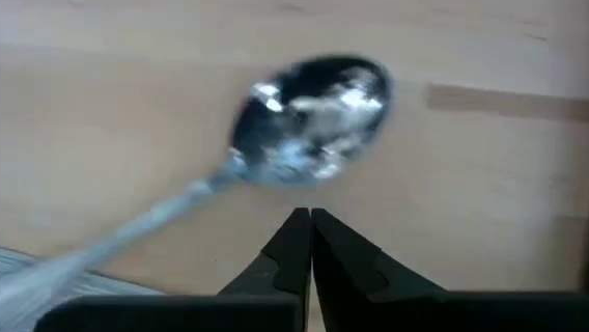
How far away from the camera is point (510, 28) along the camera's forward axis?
0.423 feet

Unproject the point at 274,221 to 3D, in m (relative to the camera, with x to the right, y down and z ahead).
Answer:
(-0.008, 0.022, 0.132)

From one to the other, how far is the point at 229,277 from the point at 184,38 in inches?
3.67

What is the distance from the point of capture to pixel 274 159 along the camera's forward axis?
0.403 feet

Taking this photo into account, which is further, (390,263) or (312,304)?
(312,304)

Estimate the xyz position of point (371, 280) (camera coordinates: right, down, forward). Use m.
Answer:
(0.014, 0.021, 0.063)

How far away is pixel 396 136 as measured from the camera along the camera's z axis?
0.131 meters

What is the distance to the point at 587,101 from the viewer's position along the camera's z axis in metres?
0.132

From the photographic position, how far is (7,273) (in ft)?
0.424

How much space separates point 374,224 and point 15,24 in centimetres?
15.6

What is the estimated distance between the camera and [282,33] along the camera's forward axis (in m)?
0.126

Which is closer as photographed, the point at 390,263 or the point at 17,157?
the point at 390,263

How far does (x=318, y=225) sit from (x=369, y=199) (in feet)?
0.155

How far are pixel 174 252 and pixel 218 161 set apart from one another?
0.132ft

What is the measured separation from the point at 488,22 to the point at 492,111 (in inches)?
1.30

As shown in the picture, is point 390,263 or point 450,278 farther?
point 450,278

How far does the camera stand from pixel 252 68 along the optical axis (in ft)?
0.416

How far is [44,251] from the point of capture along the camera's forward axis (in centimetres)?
12.9

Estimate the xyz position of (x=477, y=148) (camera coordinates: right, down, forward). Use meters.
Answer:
(0.070, -0.007, 0.132)

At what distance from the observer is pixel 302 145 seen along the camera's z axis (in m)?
0.122

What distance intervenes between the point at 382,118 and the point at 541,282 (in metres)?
0.093
